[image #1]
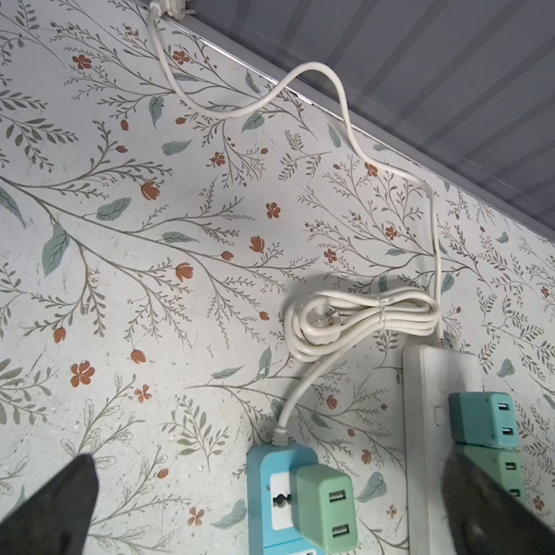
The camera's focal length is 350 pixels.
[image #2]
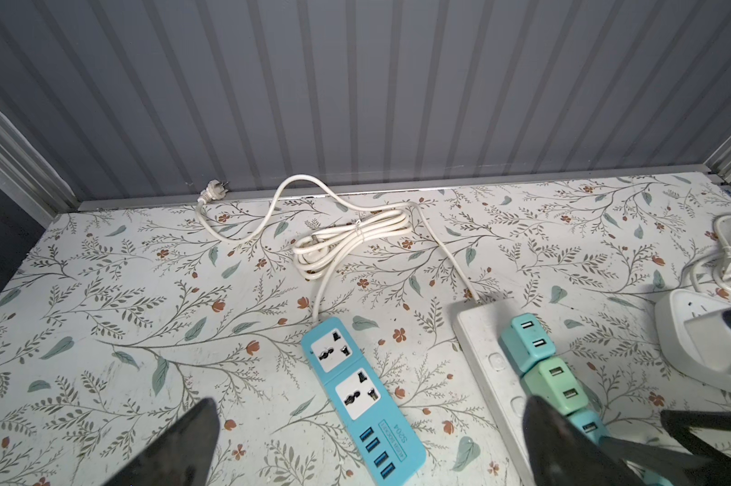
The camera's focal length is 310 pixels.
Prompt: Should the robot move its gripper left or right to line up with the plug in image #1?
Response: right

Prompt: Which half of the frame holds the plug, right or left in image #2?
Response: right

